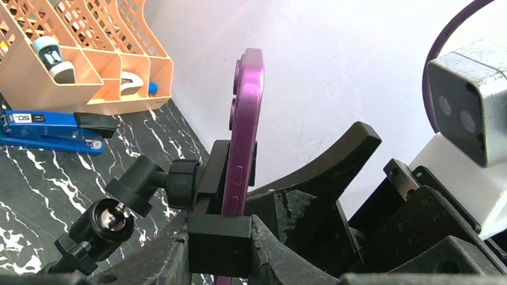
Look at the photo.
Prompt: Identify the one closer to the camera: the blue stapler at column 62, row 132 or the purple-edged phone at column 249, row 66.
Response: The purple-edged phone is nearer the lens.

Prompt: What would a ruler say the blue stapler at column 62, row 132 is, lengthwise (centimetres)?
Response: 14.1 cm end to end.

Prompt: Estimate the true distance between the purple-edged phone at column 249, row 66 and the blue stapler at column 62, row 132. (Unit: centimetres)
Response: Somewhere around 38.9 cm.

